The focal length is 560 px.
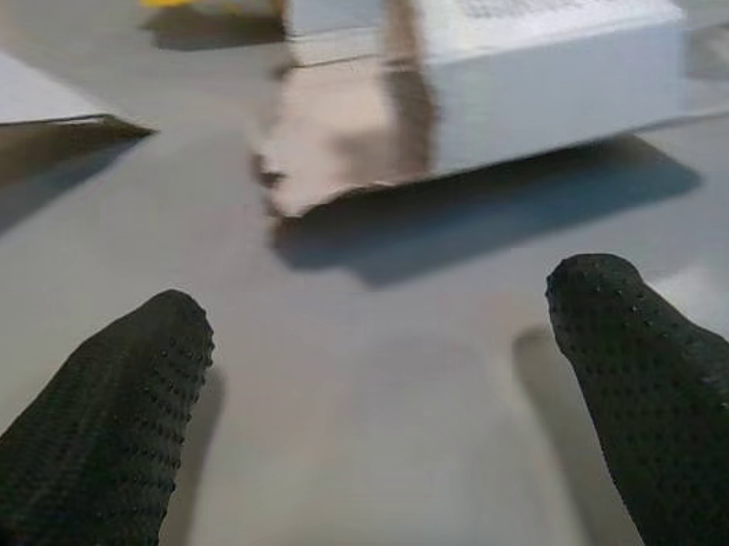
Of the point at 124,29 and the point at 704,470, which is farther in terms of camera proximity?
the point at 124,29

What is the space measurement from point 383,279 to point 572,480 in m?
0.059

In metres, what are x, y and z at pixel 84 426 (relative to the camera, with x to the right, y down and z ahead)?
(-0.031, 0.017, 0.061)

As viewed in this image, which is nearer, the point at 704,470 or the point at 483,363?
the point at 704,470

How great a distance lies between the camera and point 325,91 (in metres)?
0.187

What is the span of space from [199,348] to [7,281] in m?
0.081

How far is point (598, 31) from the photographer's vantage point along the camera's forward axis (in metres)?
0.122

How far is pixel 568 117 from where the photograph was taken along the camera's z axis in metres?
0.127

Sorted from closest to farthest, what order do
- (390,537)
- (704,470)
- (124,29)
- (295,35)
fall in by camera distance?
(704,470)
(390,537)
(295,35)
(124,29)

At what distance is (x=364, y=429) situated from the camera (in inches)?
4.26

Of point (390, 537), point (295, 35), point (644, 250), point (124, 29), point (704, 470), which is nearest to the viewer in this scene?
point (704, 470)

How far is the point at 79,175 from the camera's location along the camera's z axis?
7.00 inches

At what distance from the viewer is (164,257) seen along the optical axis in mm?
146

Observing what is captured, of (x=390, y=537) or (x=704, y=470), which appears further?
(x=390, y=537)

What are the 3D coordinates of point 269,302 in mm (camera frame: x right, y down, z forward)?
(-23, 7, 132)

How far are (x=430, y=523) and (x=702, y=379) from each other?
5.1cm

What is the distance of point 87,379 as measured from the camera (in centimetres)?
6.7

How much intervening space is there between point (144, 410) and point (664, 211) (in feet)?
0.452

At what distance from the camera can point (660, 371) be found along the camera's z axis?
0.071 m

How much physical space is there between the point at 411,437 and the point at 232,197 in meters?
0.091

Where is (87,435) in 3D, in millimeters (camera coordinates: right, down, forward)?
(-31, 18, 60)

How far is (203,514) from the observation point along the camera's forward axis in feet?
0.319

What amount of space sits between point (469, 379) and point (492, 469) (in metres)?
0.019
